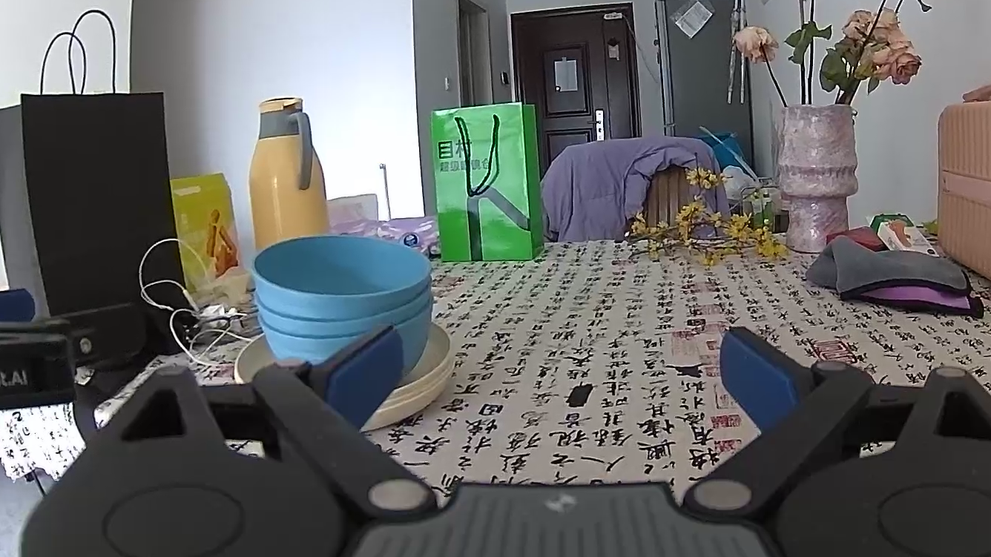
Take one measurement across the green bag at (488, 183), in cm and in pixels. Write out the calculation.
Actual size ≈ 17.9 cm
Edges: (435, 187), (539, 180)
Size in pixels = √((539 - 435)² + (187 - 180)²) = 104 px
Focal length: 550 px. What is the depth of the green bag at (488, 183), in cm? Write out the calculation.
Distance = focal length · actual size / size in pixels = 550 · 17.9 / 104 = 94.7 cm
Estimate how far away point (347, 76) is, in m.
3.085
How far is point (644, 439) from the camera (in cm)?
35.1
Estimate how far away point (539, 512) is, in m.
0.053
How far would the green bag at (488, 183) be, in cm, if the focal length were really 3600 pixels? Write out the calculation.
Distance = focal length · actual size / size in pixels = 3600 · 17.9 / 104 = 619.6 cm
